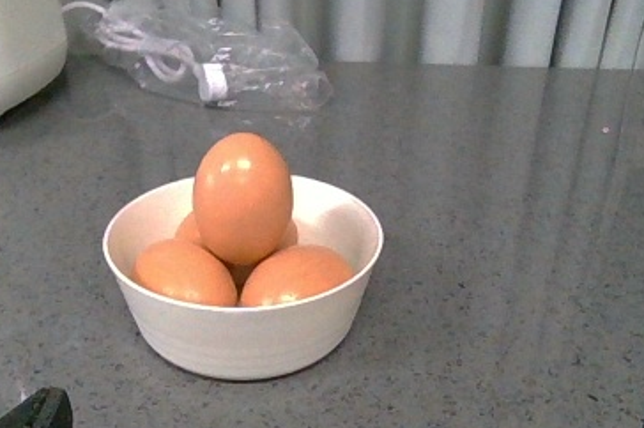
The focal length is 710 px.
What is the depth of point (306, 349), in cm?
28.8
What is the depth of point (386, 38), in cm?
73.0
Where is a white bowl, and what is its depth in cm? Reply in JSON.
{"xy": [241, 343], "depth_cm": 27.3}
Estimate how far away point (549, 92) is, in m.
0.632
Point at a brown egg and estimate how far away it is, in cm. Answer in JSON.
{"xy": [174, 267], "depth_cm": 28.9}
